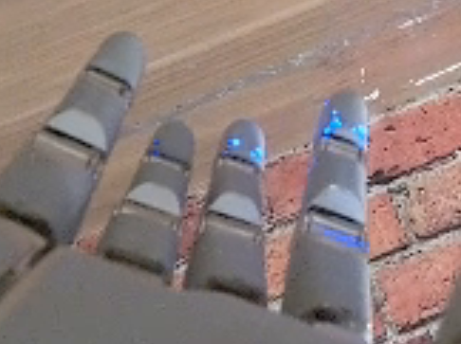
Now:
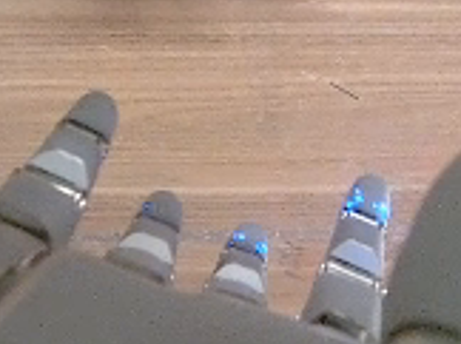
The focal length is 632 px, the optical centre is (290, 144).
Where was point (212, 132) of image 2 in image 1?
out of view
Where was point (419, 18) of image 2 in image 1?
out of view
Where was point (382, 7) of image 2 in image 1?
out of view
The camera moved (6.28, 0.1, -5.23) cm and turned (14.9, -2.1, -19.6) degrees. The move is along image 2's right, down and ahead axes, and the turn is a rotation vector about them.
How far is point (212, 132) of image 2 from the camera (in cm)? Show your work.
In image 1: out of view, so can't triangulate
Estimated depth ≈ 33.7 cm
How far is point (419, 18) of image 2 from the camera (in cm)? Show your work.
In image 1: out of view, so can't triangulate
Estimated depth ≈ 26.0 cm
